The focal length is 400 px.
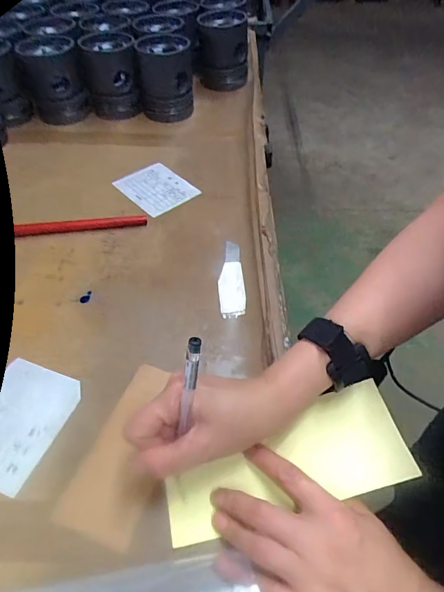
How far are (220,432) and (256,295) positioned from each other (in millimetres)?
189

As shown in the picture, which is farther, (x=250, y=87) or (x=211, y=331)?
(x=250, y=87)

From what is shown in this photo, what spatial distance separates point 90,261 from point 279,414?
302mm

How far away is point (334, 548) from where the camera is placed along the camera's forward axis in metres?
0.263

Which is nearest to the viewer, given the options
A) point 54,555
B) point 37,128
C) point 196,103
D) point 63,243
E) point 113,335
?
point 54,555

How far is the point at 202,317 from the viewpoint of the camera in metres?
0.433

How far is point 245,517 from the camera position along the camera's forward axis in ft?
0.914

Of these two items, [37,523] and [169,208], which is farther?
[169,208]

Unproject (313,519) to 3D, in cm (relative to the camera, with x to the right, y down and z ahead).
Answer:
(6.2, 15.2, 27.3)

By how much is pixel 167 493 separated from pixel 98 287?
0.787 feet

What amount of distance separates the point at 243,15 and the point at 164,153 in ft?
1.547

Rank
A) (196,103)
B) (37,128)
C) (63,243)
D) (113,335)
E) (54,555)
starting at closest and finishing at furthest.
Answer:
(54,555)
(113,335)
(63,243)
(37,128)
(196,103)

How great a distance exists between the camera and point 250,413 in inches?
11.93

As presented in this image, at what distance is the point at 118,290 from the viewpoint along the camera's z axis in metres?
0.455

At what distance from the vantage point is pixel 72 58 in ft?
2.301

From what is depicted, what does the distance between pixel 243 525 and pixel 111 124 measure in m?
0.692

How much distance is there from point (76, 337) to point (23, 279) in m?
0.109

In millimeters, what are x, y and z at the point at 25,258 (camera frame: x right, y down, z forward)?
(-236, -45, 484)

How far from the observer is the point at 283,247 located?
2.010 metres

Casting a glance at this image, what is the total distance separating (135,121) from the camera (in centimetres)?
74.9

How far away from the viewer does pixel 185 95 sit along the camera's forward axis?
2.468 ft

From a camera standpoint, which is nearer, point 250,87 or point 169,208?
point 169,208

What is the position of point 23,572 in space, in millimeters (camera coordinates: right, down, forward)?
(-140, 194, 282)
